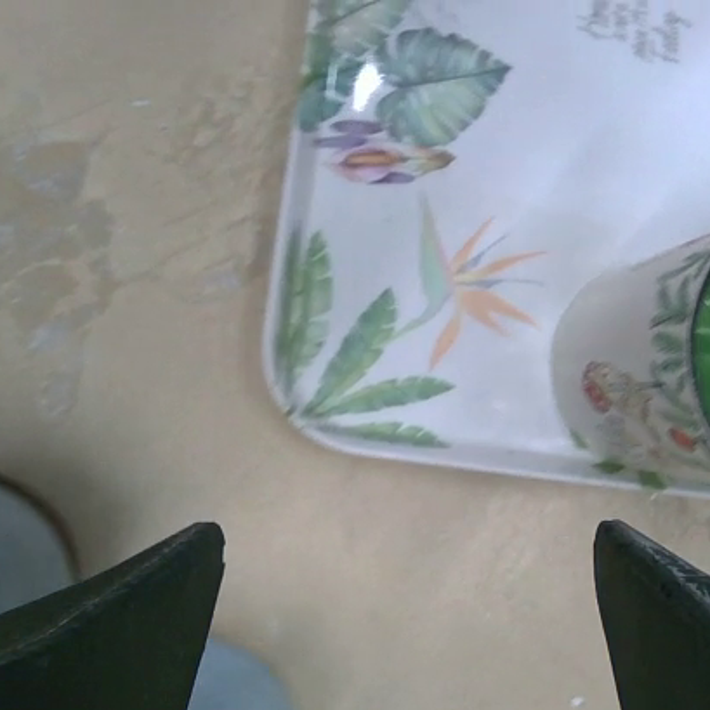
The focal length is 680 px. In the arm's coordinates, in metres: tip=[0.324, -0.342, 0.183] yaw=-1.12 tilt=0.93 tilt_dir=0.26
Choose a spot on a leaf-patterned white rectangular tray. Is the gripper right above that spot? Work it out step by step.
Leaf-patterned white rectangular tray: pixel (575, 155)
Going straight down, the gripper lands at: (332, 504)
Gap right in the picture ≈ 0.114 m
Gap up in the picture ≈ 0.171 m
Picture right, in the arm's axes = (cos(yaw), sin(yaw)) = (cos(-1.12), sin(-1.12)) = (0.436, -0.900)
Picture up, in the arm's axes = (-sin(yaw), cos(yaw)) = (0.900, 0.436)
Move = gap right * picture right + gap up * picture up = 0.114 * (0.436, -0.900) + 0.171 * (0.900, 0.436) = (0.204, -0.028) m
Goal = tip + move = (0.324, -0.342) + (0.204, -0.028) = (0.528, -0.370) m
Length of the move = sqrt(0.204^2 + (-0.028)^2) = 0.206 m
Lined up (within 0.02 m)? 0.206 >= 0.02, so no
